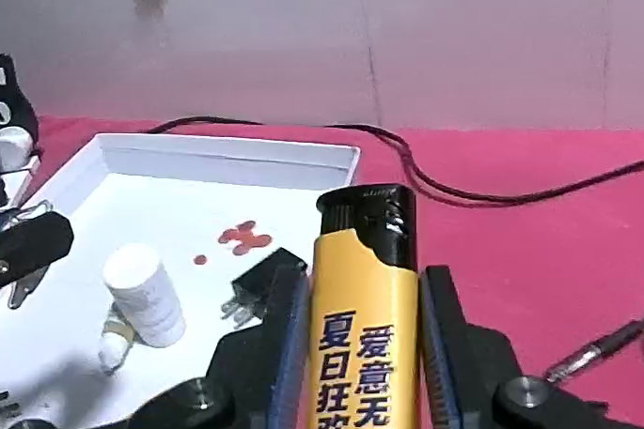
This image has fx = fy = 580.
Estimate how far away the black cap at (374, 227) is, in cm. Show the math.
Actual span ≈ 2.0 cm
Opposite edges: (321, 230), (414, 226)
Apparent span = √((414 − 321)² + (230 − 226)²) = 93 px
Depth = focal length × actual span / apparent span = 580 × 2.0 / 93 = 12.5 cm
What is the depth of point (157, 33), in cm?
52.3
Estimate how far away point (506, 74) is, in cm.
46.0
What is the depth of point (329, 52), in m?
0.491
